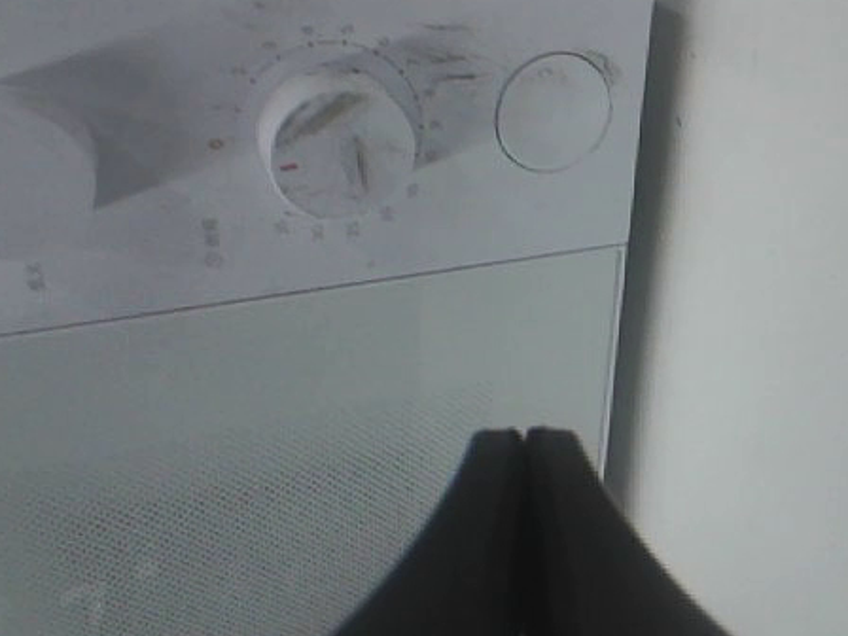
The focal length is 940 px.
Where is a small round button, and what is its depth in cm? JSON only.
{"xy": [553, 108], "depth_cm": 26.8}
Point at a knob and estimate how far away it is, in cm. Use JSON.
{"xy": [6, 165], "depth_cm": 20.5}
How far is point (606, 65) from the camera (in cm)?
26.9
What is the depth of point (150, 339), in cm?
25.2
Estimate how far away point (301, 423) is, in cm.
28.3
